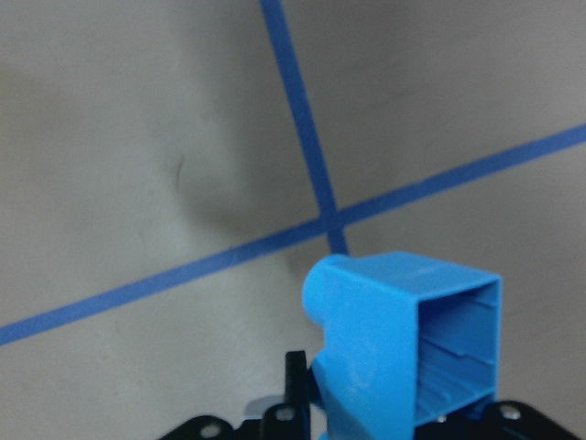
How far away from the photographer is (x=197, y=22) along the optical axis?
0.21m

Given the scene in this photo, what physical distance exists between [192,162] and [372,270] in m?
0.13

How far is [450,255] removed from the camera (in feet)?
0.81

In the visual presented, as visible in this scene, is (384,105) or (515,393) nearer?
(384,105)

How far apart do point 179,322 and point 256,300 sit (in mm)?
45

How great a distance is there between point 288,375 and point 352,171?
0.409ft

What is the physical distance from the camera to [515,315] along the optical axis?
0.26m

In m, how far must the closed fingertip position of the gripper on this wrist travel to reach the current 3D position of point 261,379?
0.11

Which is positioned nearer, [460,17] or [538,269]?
[460,17]

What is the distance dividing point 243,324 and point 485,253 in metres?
0.15

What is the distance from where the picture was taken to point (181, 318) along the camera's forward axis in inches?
9.49

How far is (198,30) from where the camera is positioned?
0.686ft

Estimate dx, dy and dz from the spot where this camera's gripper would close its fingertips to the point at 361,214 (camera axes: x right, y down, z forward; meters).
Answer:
(0.024, -0.061, 0.077)

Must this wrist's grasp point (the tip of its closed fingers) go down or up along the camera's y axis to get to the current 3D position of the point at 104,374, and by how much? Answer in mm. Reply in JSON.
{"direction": "down", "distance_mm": 30}

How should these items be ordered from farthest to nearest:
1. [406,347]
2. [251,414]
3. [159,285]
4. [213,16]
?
[251,414], [159,285], [213,16], [406,347]

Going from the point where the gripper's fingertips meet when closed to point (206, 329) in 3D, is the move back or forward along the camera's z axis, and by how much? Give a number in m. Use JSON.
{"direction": "forward", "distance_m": 0.084}

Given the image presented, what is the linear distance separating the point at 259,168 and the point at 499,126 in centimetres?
13.4

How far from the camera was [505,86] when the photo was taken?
229mm

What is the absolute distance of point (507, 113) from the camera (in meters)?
0.23

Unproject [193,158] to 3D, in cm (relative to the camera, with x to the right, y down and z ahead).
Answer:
(-5.3, -3.3, 22.2)

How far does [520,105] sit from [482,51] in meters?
0.04

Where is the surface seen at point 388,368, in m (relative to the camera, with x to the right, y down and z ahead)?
(0.024, 0.038, 0.111)

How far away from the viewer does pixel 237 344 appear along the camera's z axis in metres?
0.25

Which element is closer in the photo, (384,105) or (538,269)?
(384,105)

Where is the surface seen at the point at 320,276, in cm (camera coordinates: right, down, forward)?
(0.9, 1.9, 14.7)

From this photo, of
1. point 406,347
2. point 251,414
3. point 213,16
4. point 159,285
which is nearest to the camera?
point 406,347

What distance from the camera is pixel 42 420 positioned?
24.6cm
